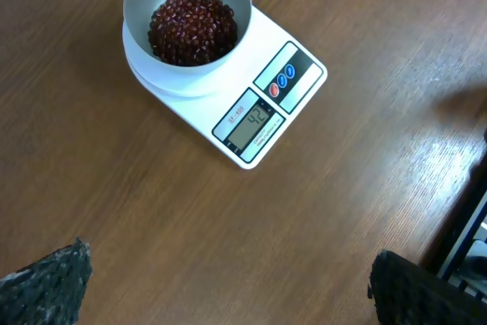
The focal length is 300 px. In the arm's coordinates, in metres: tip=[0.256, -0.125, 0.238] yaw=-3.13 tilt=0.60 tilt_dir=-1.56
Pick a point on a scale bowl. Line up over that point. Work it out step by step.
Scale bowl: pixel (138, 16)
Spot straight below the gripper: (233, 219)
Error right in the picture ≈ -0.097 m
Error up in the picture ≈ 0.202 m
Picture right, in the arm's axes = (cos(yaw), sin(yaw)) = (cos(-3.13), sin(-3.13)) = (-1.000, -0.012)
Picture up, in the arm's axes = (-sin(yaw), cos(yaw)) = (0.012, -1.000)
Move = error right × picture right + error up × picture up = -0.097 × (-1.000, -0.012) + 0.202 × (0.012, -1.000) = (0.099, -0.201) m
New position = tip + move = (0.256, -0.125) + (0.099, -0.201) = (0.355, -0.326) m
Length of the move = √(0.099² + (-0.201)²) = 0.224 m
Lined up before moving (within 0.02 m)? 0.224 ≥ 0.02, so no
